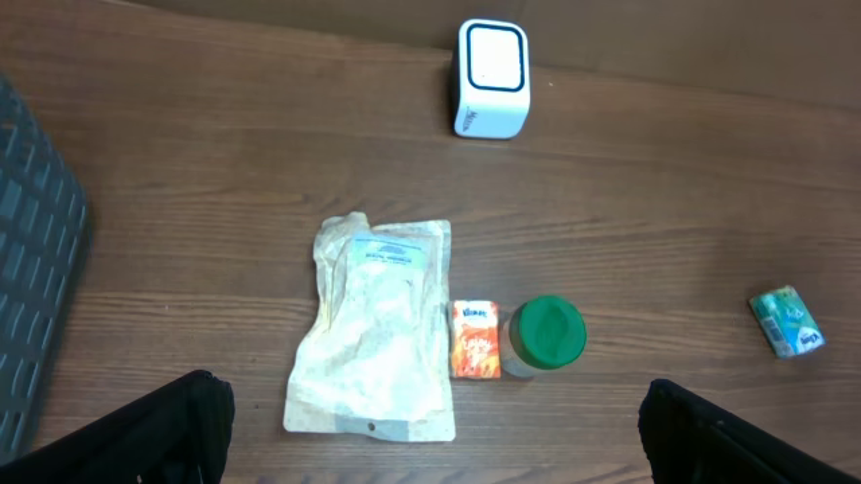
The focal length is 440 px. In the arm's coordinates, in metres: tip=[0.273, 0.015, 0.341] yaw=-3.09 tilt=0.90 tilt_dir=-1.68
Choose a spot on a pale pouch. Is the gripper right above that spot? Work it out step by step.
Pale pouch: at (369, 387)
Spot straight below the gripper: (356, 430)
Error right in the image ≈ 0.010 m
Error up in the image ≈ 0.037 m
Image right, in the arm's axes = (cos(yaw), sin(yaw)) = (cos(-3.09), sin(-3.09)) = (-0.999, -0.052)
Image up, in the arm's axes = (-sin(yaw), cos(yaw)) = (0.052, -0.999)
Move = error right * image right + error up * image up = 0.010 * (-0.999, -0.052) + 0.037 * (0.052, -0.999) = (-0.008, -0.037) m
Goal = tip + move = (0.273, 0.015) + (-0.008, -0.037) = (0.265, -0.022) m
Length of the move = sqrt((-0.008)^2 + (-0.037)^2) = 0.038 m
Lined up (within 0.02 m)? 0.038 >= 0.02, so no
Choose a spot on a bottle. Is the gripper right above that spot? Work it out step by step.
Bottle: at (542, 335)
Spot straight below the gripper: (356, 430)
Error right in the image ≈ 0.156 m
Error up in the image ≈ 0.080 m
Image right, in the arm's axes = (cos(yaw), sin(yaw)) = (cos(-3.09), sin(-3.09)) = (-0.999, -0.052)
Image up, in the arm's axes = (-sin(yaw), cos(yaw)) = (0.052, -0.999)
Move = error right * image right + error up * image up = 0.156 * (-0.999, -0.052) + 0.080 * (0.052, -0.999) = (-0.152, -0.088) m
Goal = tip + move = (0.273, 0.015) + (-0.152, -0.088) = (0.121, -0.073) m
Length of the move = sqrt((-0.152)^2 + (-0.088)^2) = 0.176 m
Lined up (within 0.02 m)? 0.176 >= 0.02, so no
